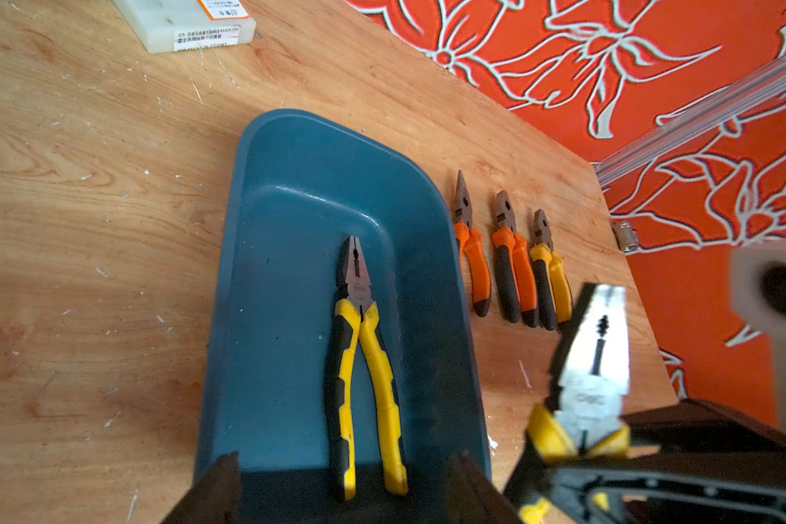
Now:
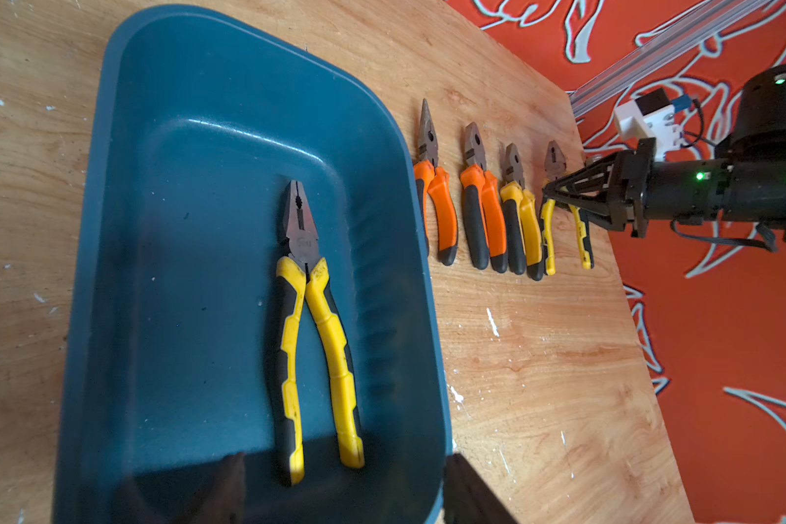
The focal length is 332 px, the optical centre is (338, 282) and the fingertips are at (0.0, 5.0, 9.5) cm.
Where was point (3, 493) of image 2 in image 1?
[124, 473]
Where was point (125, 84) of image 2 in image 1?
[245, 164]
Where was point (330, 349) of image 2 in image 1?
[378, 382]
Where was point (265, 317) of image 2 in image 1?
[326, 350]
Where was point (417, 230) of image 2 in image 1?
[457, 284]
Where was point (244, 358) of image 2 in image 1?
[307, 383]
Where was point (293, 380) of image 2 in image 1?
[348, 405]
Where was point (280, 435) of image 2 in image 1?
[335, 455]
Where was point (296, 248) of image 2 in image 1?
[353, 292]
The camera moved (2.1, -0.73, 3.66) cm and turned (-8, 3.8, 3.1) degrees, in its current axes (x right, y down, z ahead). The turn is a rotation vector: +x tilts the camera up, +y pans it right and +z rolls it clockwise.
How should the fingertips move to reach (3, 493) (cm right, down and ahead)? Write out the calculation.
Match in image 1: (124, 473)
Lens distortion: small
Corrected for the turn = (124, 473) rotated by (8, -3.8, -3.1) degrees = (117, 433)
Disparity in x = 117 - 3 = 114 px
Pixels from centre = 117 - 338 = -221 px
Depth = (focal length * move right - pixels from centre * move ahead) / disparity = (332 * 2.1 - (-221) * 3.66) / 114 = (697.2 - (-808.86)) / 114 = 1506.06 / 114 = 13.2 cm
Right of the camera ≈ -13.4 cm
Down from the camera ≈ 7.9 cm
From the fingertips = (right, down, depth) - fingertips = (-13.4, 7.9, 13.2) - (0.0, 5.0, 9.5) = (-13.4, 2.9, 3.7) cm
Would closing now pinch that exact spot? no
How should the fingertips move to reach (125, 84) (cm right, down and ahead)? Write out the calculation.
Match in image 1: (245, 164)
Lens distortion: small
Corrected for the turn = (245, 164) rotated by (8, -3.8, -3.1) degrees = (206, 112)
Disparity in x = 206 - 125 = 81 px
Pixels from centre = 206 - 338 = -132 px
Depth = (focal length * move right - pixels from centre * move ahead) / disparity = (332 * 2.1 - (-132) * 3.66) / 81 = (697.2 - (-483.12)) / 81 = 1180.32 / 81 = 14.6 cm
Right of the camera ≈ -9.4 cm
Down from the camera ≈ -8.2 cm
From the fingertips = (right, down, depth) - fingertips = (-9.4, -8.2, 14.6) - (0.0, 5.0, 9.5) = (-9.4, -13.2, 5.1) cm
Would closing now pinch that exact spot? no
